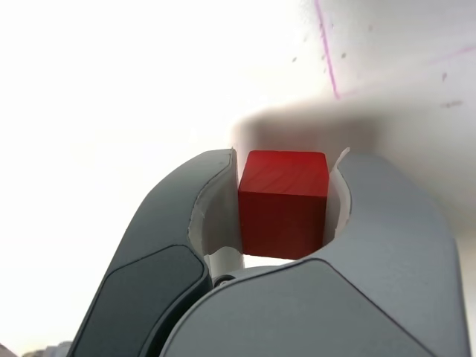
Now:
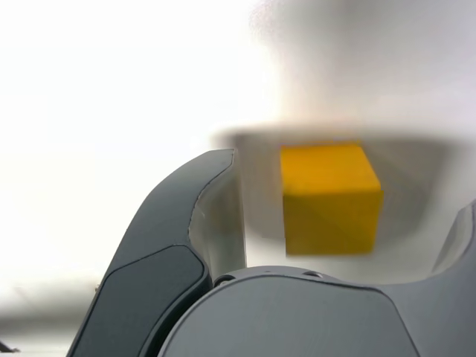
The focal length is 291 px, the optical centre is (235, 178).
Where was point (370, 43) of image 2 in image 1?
out of view
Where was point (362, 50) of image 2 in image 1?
out of view
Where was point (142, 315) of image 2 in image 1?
on the gripper
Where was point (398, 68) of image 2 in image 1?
out of view
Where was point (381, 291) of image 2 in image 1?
on the gripper
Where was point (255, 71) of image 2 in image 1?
out of view
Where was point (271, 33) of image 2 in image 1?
out of view
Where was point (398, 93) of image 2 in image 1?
out of view
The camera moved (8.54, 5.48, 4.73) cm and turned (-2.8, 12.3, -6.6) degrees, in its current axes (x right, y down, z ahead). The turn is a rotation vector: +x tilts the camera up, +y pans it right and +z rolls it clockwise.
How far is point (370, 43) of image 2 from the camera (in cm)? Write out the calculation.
In image 1: out of view, so can't triangulate
Depth by eye ≈ 11.9 cm
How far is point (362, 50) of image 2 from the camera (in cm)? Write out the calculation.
In image 1: out of view, so can't triangulate
Depth by eye ≈ 12.1 cm
